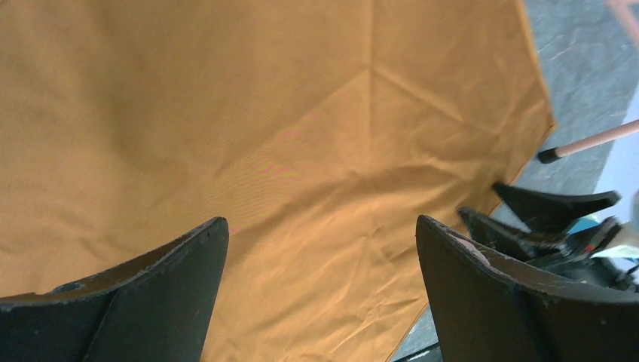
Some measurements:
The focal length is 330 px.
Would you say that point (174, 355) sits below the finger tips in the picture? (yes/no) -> yes
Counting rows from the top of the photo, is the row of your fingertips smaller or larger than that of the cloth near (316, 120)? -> larger
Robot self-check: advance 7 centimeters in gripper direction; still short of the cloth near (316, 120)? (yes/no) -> yes
